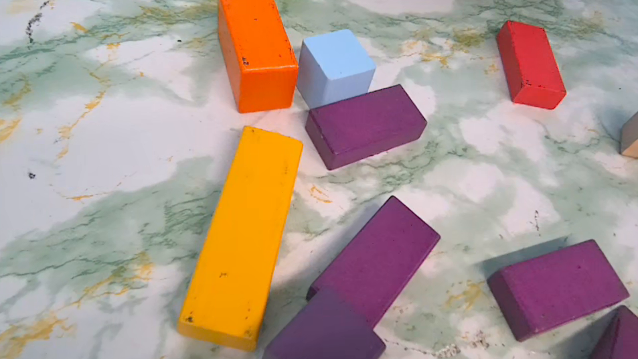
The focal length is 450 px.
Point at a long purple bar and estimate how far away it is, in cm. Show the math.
Position in the image: (375, 257)
Opposite edges: (347, 245), (401, 290)
Size in pixels = sqrt((401 - 347)**2 + (290 - 245)**2) = 70 px
Physical size ~ 2.9 cm
Depth = focal length * physical size / size in pixels = 450 * 2.9 / 70 = 18.6 cm
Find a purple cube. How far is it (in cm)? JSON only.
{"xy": [320, 357], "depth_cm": 15.3}
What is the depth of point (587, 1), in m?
0.380
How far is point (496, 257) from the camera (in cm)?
22.6
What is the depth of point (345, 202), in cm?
22.5
